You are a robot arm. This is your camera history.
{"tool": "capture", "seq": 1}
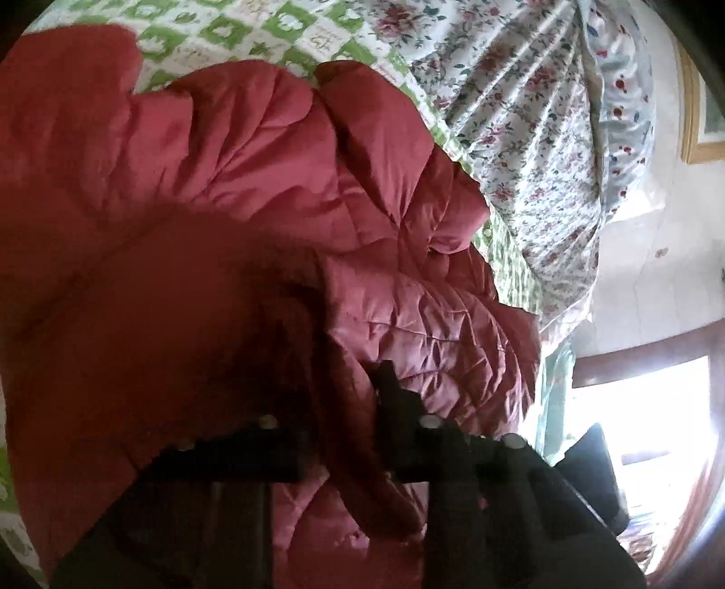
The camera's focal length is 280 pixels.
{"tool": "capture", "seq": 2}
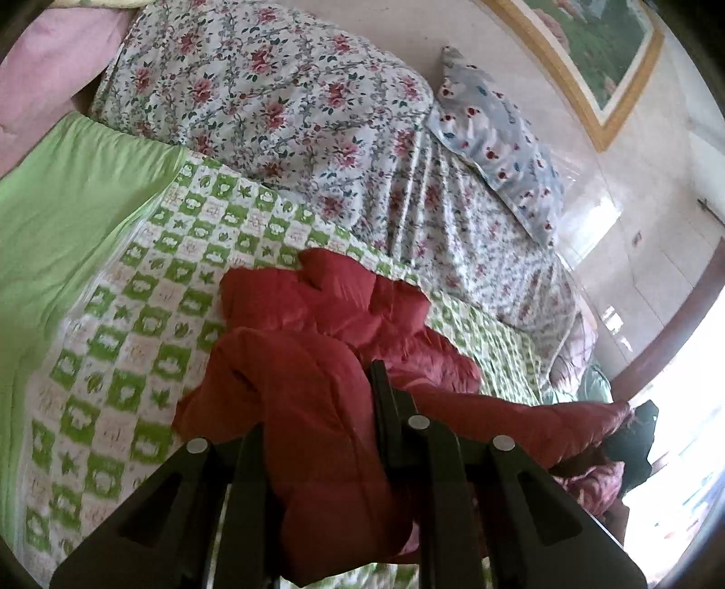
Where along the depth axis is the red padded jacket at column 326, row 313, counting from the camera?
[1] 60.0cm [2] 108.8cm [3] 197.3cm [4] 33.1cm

[4]

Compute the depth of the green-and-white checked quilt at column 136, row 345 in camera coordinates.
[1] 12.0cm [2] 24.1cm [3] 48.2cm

[2]

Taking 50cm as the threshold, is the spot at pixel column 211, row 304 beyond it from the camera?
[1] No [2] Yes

[1]

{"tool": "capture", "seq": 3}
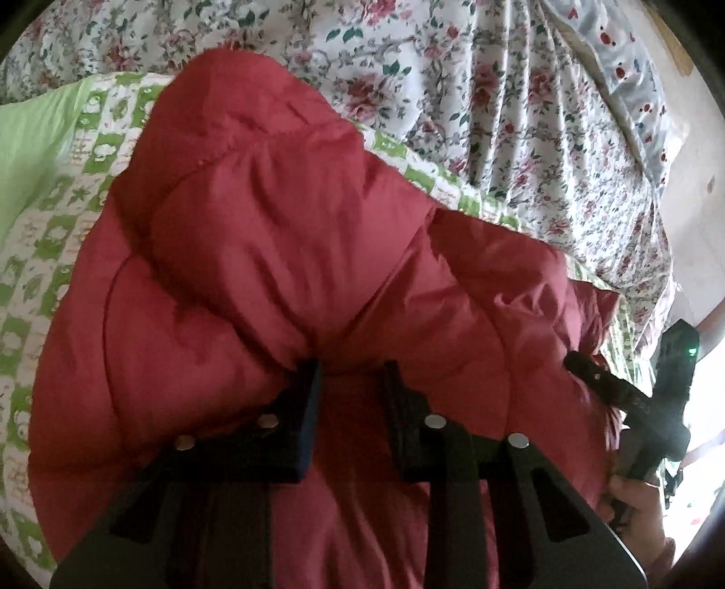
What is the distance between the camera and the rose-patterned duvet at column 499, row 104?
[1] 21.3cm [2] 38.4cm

[1]

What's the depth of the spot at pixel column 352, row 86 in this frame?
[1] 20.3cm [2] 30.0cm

[1]

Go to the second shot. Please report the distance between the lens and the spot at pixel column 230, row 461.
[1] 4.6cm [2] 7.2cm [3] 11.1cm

[2]

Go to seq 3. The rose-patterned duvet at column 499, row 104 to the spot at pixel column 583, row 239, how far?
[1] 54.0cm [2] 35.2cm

[2]

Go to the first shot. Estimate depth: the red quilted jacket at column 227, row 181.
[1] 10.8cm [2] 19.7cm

[1]

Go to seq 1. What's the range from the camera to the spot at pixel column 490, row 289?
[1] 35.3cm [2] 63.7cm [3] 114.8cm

[1]

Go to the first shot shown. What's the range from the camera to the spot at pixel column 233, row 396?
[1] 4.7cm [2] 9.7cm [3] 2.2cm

[2]

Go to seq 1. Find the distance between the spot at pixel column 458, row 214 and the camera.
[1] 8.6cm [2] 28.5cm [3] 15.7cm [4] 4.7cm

[2]

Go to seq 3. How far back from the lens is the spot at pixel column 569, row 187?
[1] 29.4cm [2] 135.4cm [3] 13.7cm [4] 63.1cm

[1]

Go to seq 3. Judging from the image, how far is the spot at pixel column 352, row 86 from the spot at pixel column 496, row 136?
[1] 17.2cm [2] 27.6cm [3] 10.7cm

[1]

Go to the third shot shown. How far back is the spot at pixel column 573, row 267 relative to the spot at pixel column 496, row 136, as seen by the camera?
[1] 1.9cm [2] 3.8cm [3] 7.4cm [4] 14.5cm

[4]

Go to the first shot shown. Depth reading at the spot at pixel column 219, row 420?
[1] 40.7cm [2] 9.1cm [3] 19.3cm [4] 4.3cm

[2]

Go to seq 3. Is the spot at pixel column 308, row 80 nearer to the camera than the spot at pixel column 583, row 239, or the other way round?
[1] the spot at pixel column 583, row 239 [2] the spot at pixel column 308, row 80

[2]

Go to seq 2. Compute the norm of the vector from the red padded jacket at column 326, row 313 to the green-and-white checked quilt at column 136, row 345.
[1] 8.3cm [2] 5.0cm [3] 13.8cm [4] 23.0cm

[4]

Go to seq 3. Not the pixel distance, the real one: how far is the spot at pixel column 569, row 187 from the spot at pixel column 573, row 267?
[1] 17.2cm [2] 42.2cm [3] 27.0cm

[1]

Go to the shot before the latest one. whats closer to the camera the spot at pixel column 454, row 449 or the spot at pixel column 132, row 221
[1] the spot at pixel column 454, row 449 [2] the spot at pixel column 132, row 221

[1]

